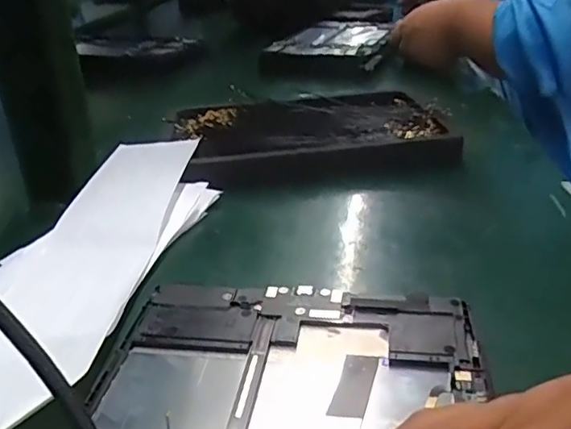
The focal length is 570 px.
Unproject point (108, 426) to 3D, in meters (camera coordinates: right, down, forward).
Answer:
(-0.065, 0.078, 0.207)

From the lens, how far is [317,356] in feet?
0.77

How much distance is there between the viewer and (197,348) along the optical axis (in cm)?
23.9

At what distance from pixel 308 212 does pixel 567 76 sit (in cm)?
39.0

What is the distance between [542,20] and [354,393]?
1.690 ft

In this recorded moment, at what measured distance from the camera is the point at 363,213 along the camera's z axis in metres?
0.37

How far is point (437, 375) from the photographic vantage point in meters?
0.22

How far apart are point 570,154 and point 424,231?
1.331 feet

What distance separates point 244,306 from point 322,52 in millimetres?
559

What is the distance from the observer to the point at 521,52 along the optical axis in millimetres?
596

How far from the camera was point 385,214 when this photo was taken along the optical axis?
373 millimetres

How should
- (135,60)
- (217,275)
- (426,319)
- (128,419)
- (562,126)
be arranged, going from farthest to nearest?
1. (135,60)
2. (562,126)
3. (217,275)
4. (426,319)
5. (128,419)

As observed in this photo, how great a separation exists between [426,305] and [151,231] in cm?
18.8

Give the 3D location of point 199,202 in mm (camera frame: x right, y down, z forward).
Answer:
(-61, -9, 401)

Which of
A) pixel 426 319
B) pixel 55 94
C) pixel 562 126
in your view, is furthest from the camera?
pixel 562 126

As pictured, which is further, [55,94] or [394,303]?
[55,94]

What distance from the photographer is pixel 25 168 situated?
39.9cm

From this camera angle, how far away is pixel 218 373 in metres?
0.23

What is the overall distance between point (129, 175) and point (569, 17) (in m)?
0.46

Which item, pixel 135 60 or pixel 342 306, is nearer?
pixel 342 306

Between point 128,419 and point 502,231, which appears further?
point 502,231

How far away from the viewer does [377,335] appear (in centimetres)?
24.1

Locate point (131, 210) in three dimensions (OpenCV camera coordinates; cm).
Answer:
(-10.3, -0.2, 38.1)
